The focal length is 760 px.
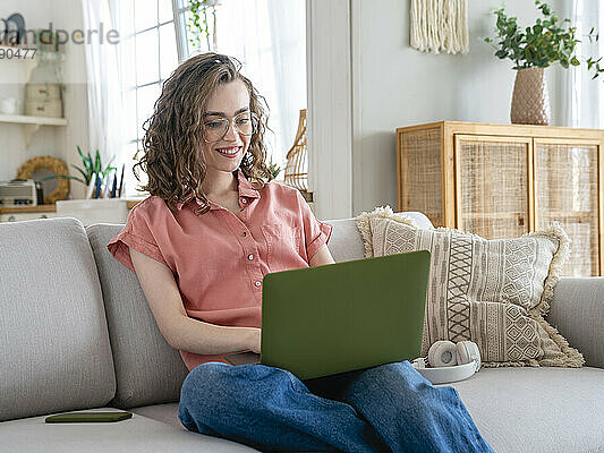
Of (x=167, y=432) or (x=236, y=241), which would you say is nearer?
(x=167, y=432)

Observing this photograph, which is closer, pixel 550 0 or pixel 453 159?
pixel 453 159

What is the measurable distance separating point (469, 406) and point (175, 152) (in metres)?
0.83

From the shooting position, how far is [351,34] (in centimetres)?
339

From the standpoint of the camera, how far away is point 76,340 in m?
1.53

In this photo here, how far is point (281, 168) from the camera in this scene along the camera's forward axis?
403cm

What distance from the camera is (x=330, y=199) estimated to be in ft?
11.4

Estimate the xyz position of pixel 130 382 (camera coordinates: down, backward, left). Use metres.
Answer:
(0.33, -1.60, 0.36)

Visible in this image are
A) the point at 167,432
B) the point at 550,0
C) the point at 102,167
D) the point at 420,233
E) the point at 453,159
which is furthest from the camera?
the point at 102,167

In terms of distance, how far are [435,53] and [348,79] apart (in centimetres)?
52

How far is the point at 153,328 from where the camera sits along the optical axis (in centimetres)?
164

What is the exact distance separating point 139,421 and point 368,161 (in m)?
2.23

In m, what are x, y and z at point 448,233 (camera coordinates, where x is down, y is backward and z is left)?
(0.02, -2.00, -0.38)

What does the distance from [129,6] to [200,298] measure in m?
4.22

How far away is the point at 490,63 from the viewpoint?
3818 millimetres

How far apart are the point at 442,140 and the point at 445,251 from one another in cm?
128

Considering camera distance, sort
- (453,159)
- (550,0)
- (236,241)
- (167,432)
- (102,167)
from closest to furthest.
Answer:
1. (167,432)
2. (236,241)
3. (453,159)
4. (550,0)
5. (102,167)

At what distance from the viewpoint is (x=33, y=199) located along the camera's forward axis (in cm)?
542

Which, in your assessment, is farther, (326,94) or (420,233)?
(326,94)

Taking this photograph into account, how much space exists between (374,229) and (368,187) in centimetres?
141

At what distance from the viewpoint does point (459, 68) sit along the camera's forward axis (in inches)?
146

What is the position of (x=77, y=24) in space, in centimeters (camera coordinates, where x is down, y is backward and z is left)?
(-152, -568, 168)

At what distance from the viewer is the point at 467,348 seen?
174cm
